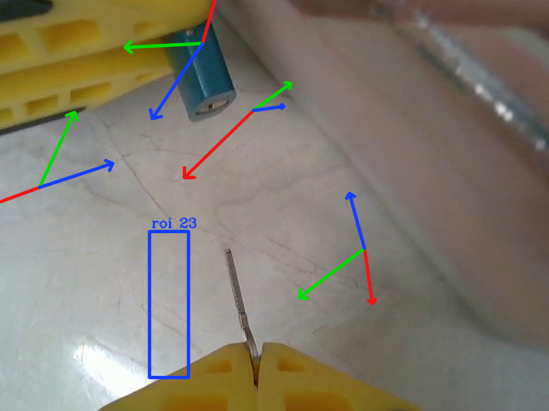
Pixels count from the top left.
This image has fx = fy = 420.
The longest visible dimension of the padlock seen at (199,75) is 1.9 cm.
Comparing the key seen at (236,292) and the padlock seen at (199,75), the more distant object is the key.
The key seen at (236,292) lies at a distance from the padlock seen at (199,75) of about 7.1 cm.
